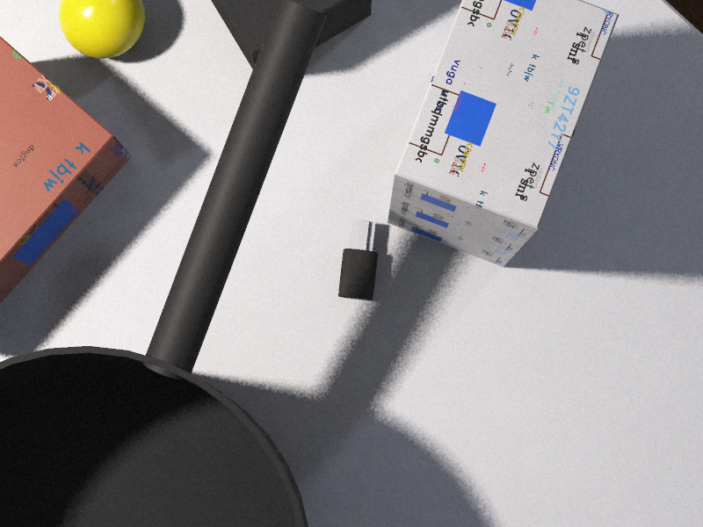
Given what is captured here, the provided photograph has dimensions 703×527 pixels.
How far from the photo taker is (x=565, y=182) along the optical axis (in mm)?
872

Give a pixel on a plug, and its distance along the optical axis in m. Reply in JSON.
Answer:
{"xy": [358, 263], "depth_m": 0.856}

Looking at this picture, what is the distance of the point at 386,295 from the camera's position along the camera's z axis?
2.843 feet

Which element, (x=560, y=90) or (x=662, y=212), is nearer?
(x=560, y=90)

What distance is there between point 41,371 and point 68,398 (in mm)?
53

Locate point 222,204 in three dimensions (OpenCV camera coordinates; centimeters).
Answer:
(-5.6, -2.6, 74.2)

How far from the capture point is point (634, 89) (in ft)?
2.875

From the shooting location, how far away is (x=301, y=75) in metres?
0.743

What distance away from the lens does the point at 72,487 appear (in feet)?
2.802

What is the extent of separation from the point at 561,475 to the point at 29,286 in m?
0.285

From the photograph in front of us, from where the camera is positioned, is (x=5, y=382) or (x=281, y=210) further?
(x=281, y=210)

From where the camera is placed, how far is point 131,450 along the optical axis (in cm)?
85.6

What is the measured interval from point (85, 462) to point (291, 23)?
0.260 m

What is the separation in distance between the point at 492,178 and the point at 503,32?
0.202ft

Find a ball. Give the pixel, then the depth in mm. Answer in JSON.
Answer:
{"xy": [102, 25], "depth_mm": 839}

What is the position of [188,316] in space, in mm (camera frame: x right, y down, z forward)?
(-71, 23, 747)

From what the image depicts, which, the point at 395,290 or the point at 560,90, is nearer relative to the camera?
the point at 560,90

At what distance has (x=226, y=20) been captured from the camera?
85.6 centimetres

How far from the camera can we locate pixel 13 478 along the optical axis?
33.64 inches
